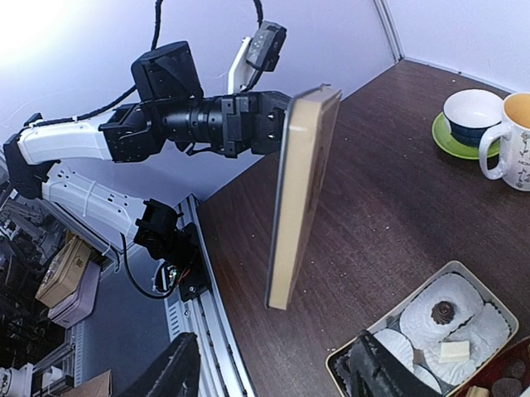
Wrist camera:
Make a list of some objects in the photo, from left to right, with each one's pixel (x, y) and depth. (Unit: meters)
- green plate: [441, 136], 0.424 m
- dark brown knob: [443, 313], 0.256 m
- blue and white bowl: [468, 114], 0.396 m

